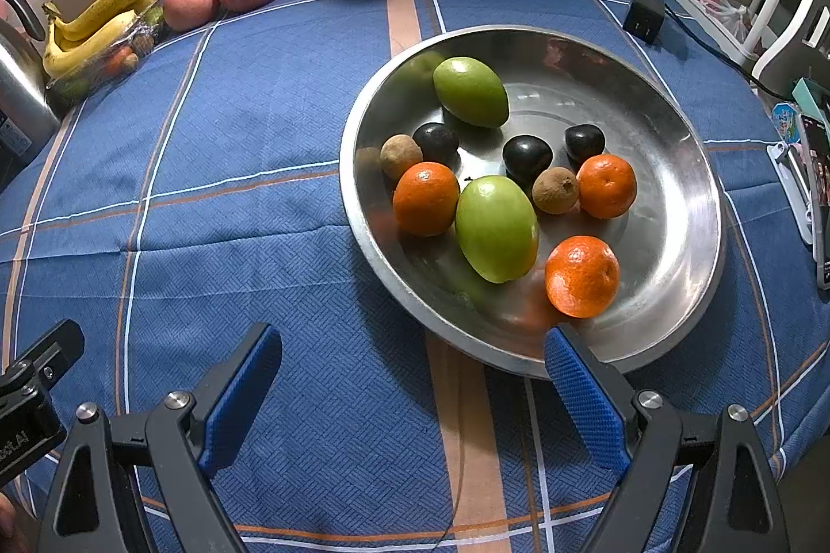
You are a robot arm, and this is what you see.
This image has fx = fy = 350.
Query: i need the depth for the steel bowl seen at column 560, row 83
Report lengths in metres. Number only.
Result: 0.233
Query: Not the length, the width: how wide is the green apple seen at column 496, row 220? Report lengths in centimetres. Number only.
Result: 3.9
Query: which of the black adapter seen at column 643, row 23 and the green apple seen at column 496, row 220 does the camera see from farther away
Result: black adapter
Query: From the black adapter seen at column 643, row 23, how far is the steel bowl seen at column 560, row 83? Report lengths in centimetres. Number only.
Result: 16.4
